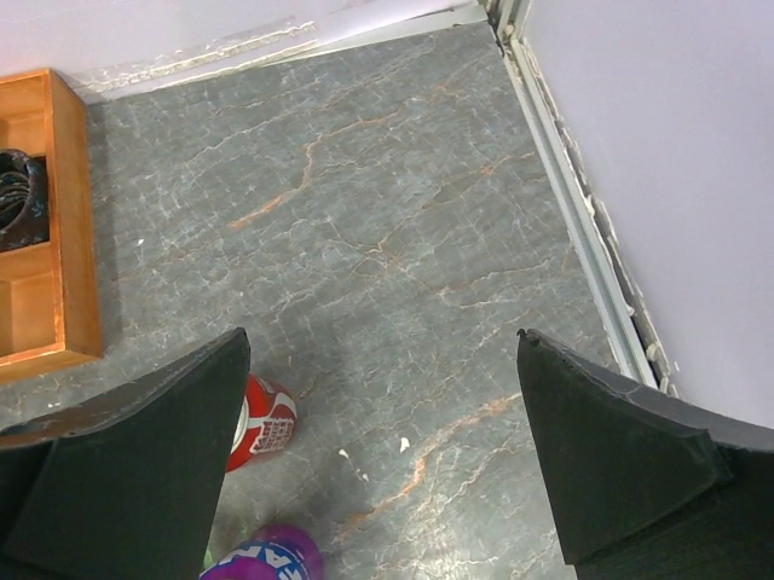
Determine whether the red can near (x=267, y=417) is within 65 mm of the end-effector fingertips. No
Is the target, the purple can near (x=281, y=552), left or right of where the fingers are? Reply in plain English. Hmm, left.
